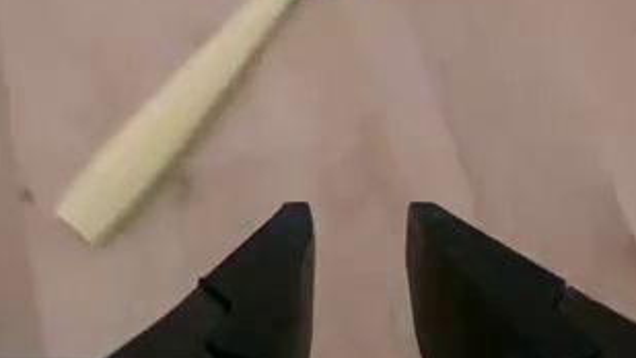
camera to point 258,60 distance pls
22.5 centimeters

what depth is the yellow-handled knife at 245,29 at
22.1 centimeters

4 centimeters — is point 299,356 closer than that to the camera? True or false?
False

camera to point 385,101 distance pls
22.5 centimeters

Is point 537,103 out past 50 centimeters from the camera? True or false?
False

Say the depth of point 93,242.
20.5 centimeters

